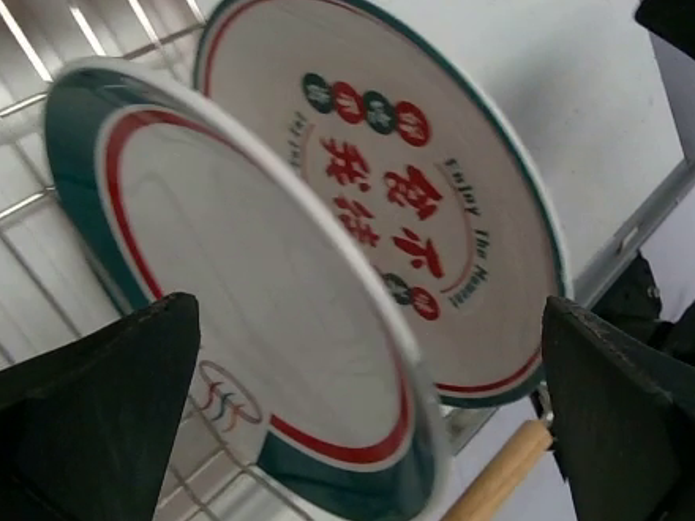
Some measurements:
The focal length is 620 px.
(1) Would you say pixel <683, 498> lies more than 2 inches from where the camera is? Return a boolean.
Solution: True
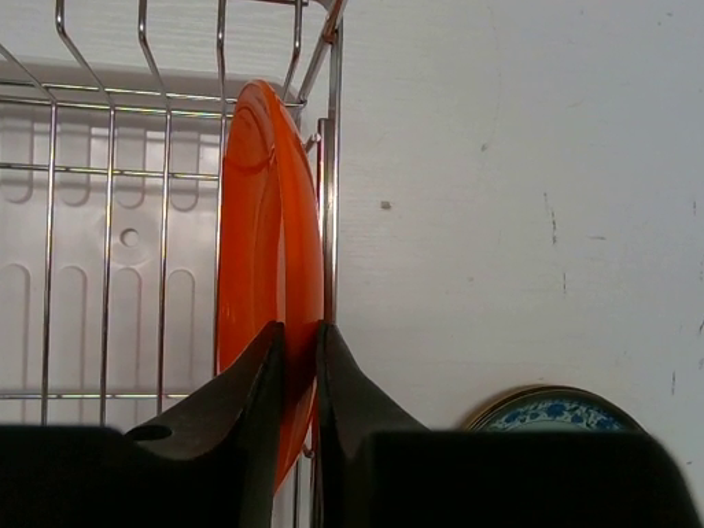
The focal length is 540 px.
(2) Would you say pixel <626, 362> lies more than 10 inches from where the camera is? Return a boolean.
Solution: True
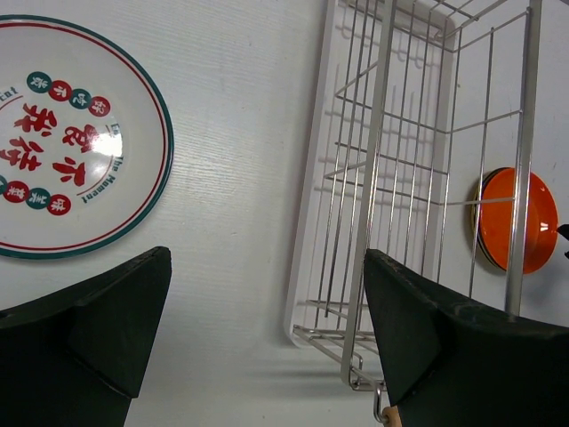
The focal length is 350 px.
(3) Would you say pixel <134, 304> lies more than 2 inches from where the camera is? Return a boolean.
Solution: True
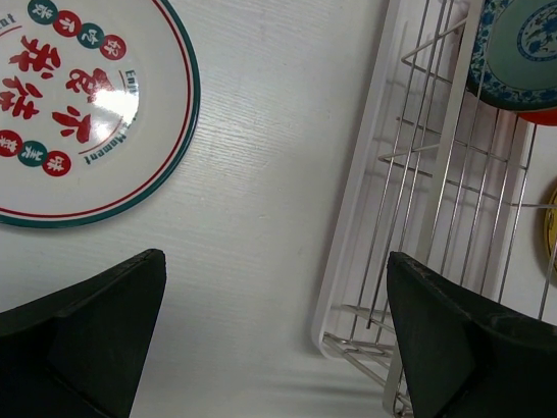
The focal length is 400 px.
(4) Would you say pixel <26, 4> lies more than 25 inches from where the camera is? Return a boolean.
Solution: False
